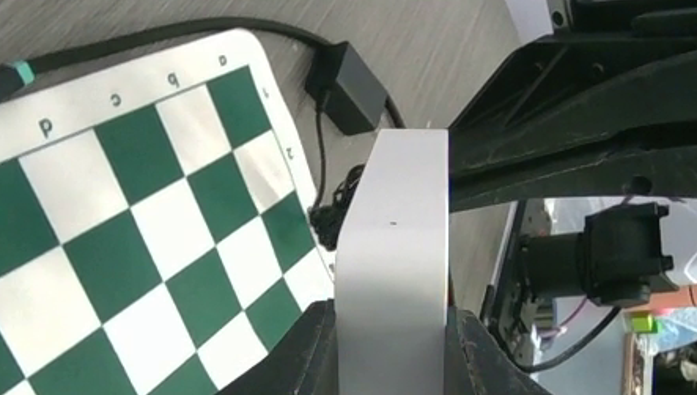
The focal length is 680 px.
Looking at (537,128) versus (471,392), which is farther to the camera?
(537,128)

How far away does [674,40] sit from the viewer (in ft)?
0.704

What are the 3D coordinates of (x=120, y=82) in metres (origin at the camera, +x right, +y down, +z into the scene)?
(-0.101, -0.051, 0.313)

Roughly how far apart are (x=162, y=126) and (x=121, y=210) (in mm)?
48

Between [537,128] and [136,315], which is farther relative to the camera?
[136,315]

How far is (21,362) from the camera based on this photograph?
0.839 ft

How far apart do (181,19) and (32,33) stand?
0.275 ft

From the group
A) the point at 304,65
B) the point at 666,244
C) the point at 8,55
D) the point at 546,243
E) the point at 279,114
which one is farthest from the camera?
the point at 546,243

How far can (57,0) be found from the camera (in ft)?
0.966

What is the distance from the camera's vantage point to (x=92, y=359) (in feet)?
0.915

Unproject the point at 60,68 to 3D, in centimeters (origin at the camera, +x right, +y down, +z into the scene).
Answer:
(-11.7, -5.2, 28.8)

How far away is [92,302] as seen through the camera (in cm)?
28.3

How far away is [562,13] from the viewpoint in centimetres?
26.3

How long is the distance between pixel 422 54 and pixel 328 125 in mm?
167

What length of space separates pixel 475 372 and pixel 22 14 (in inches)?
10.00

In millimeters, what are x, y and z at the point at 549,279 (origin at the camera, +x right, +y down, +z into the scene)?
(194, 79, 639)

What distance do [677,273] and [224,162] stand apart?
410 mm

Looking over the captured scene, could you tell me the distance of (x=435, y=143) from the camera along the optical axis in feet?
0.600

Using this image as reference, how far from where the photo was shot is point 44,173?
0.276 m

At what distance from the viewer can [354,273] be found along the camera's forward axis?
0.131 metres

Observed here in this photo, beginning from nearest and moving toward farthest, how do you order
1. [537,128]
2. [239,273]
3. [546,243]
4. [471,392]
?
[471,392] < [537,128] < [239,273] < [546,243]

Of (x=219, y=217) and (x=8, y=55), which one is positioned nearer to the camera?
(x=8, y=55)

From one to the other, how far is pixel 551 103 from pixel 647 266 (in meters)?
0.377
